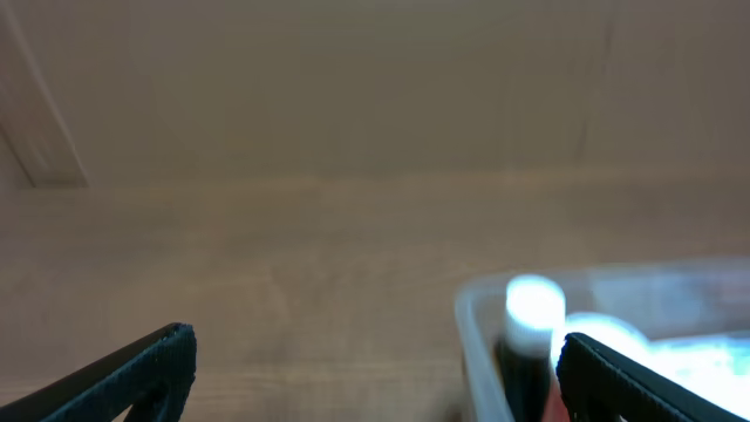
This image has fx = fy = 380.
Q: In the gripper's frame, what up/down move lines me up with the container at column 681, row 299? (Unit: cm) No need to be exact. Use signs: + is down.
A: 8
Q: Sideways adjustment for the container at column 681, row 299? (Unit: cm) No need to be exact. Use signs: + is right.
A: 19
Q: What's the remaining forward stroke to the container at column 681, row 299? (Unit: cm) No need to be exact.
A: 12
